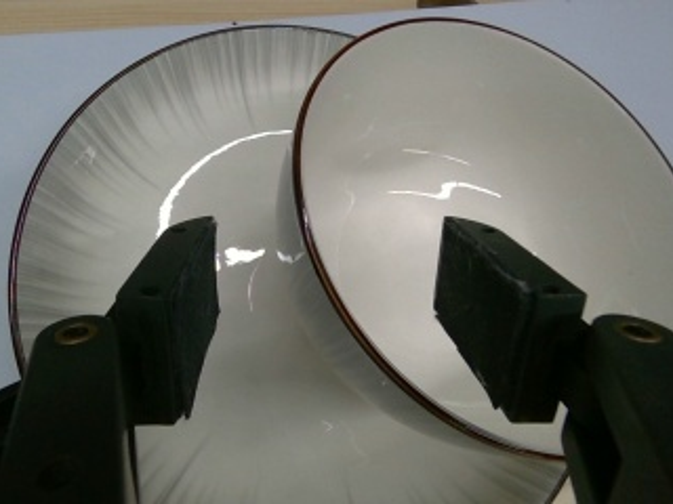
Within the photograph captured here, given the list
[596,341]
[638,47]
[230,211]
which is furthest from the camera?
[638,47]

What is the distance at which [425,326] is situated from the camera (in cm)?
16.9

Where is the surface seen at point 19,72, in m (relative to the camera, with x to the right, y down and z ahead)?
(-0.122, -0.069, 0.165)

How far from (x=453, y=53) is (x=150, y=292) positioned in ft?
0.359

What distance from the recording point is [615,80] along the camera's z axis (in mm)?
267

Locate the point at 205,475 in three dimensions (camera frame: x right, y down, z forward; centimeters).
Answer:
(-3.7, 6.3, 12.5)

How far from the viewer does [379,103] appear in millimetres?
139

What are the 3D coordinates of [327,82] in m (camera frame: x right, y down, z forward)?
(-0.002, -0.040, 0.109)

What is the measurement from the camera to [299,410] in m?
0.144

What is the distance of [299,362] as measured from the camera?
0.150 metres

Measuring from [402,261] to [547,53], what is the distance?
0.265ft

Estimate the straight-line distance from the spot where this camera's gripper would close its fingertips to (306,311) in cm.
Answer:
1.5

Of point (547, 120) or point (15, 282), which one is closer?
point (15, 282)

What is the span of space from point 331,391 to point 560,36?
9.39 inches

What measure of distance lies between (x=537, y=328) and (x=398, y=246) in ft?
0.332

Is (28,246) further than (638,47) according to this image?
No

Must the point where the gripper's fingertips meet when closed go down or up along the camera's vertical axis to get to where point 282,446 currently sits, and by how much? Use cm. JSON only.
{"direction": "down", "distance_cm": 5.2}

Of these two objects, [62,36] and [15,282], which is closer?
[15,282]

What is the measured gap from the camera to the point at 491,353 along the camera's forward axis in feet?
0.286

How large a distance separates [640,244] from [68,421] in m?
0.147

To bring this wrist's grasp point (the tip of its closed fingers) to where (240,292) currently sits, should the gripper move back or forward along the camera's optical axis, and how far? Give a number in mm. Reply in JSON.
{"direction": "forward", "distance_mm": 38}

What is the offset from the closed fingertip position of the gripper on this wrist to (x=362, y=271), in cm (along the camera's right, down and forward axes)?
(0.9, 0.0, 5.5)

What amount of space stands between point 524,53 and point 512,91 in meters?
0.011

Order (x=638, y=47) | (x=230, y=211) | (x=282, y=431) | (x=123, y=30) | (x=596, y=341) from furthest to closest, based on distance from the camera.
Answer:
(x=638, y=47) → (x=123, y=30) → (x=230, y=211) → (x=282, y=431) → (x=596, y=341)

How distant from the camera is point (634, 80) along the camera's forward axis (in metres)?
0.273

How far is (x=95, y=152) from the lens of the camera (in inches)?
5.37

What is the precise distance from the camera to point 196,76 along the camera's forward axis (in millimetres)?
159
